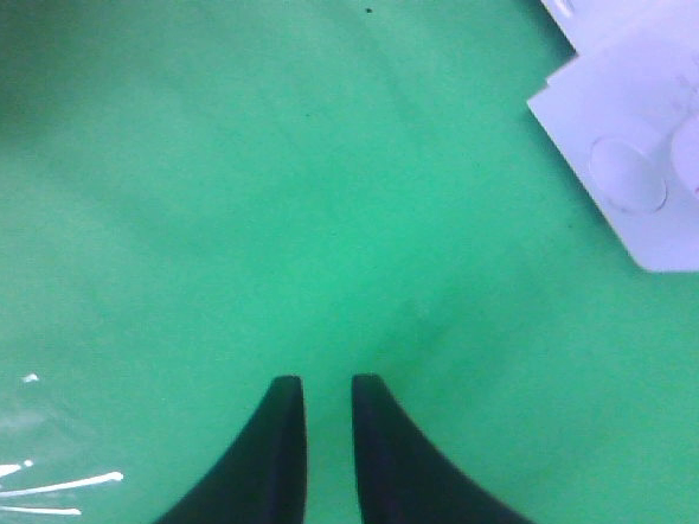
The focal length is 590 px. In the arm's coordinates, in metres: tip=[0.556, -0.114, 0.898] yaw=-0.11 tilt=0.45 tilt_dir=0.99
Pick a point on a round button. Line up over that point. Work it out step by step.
Round button: at (626, 177)
Going straight down, the gripper lands at: (246, 345)
Gap right in the picture ≈ 0.137 m
Gap up in the picture ≈ 0.067 m
Picture right, in the arm's axes = (cos(yaw), sin(yaw)) = (cos(-0.11), sin(-0.11)) = (0.994, -0.110)
Picture up, in the arm's axes = (-sin(yaw), cos(yaw)) = (0.110, 0.994)
Move = gap right × picture right + gap up × picture up = 0.137 × (0.994, -0.110) + 0.067 × (0.110, 0.994) = (0.144, 0.052) m
Target = tip + move = (0.556, -0.114) + (0.144, 0.052) = (0.700, -0.062) m
Length of the move = √(0.144² + 0.052²) = 0.153 m
Lined up before moving (within 0.02 m)? 0.153 ≥ 0.02, so no
